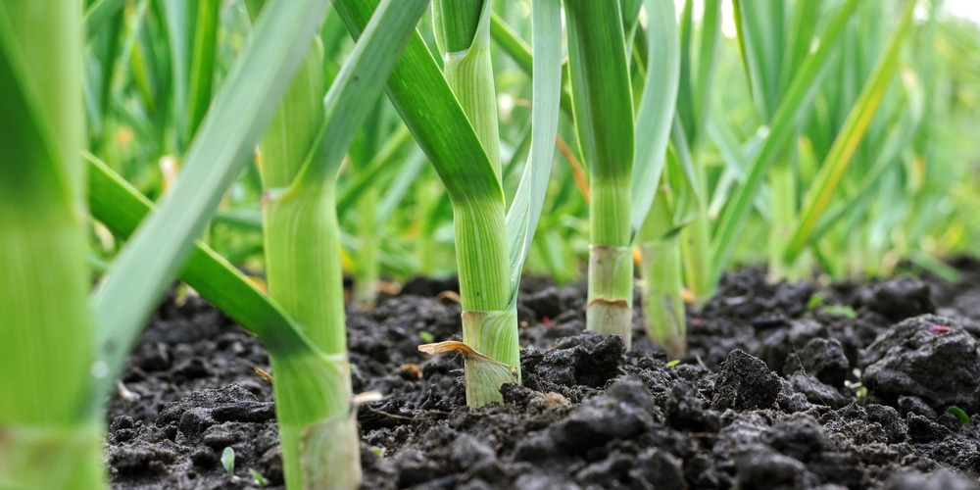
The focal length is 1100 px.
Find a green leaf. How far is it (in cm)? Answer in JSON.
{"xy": [198, 265], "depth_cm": 23.8}
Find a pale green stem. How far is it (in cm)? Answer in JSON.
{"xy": [486, 298], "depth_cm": 30.8}
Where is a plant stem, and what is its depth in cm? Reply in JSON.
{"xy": [663, 295], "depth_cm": 44.2}
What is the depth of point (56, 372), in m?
0.215
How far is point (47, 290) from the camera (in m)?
0.213
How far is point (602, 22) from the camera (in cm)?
32.9
